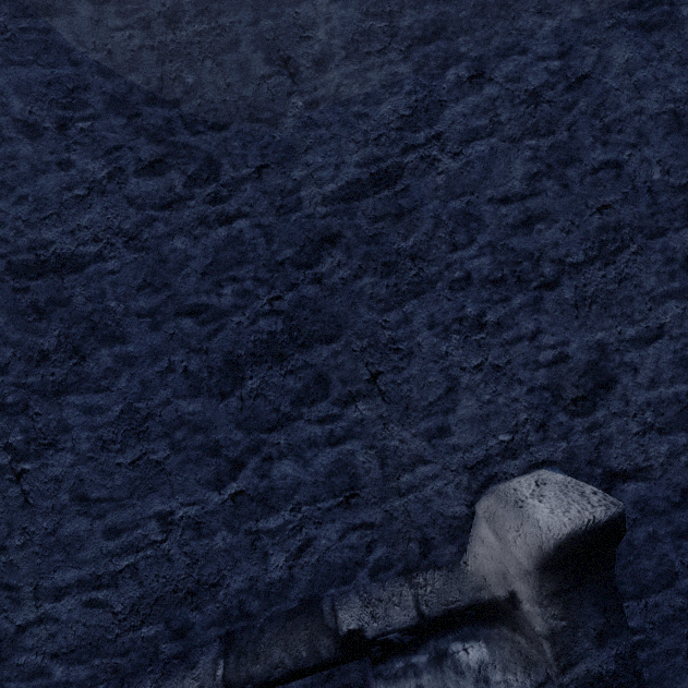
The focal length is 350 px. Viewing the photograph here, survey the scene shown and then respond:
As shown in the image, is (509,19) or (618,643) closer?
(618,643)

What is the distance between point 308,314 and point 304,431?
0.64 m

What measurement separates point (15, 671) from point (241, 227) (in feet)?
8.15

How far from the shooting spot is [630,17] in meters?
2.03

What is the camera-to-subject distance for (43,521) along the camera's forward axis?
1744 mm

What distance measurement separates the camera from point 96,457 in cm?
180

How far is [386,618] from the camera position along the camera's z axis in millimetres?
1711

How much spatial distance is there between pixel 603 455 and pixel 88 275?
2.93 m

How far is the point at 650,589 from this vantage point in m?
1.82

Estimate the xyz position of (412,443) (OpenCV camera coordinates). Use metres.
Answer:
(0.37, 0.53, 1.88)

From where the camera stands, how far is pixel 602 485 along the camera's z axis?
1.86 m

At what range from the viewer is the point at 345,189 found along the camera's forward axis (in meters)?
1.99

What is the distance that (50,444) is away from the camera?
70.2 inches

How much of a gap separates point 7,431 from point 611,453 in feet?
10.3

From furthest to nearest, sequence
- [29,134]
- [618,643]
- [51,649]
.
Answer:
[29,134] > [51,649] > [618,643]

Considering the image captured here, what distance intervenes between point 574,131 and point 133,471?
3043 millimetres

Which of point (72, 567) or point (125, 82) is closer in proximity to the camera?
point (72, 567)

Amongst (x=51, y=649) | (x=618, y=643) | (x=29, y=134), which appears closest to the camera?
(x=618, y=643)

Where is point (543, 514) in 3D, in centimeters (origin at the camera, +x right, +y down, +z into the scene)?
(87, 74, 152)

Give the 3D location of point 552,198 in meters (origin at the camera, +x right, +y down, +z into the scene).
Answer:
(1.16, -0.81, 1.96)

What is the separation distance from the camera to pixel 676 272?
192cm

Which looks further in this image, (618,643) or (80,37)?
(80,37)

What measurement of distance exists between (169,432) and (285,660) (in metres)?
1.24
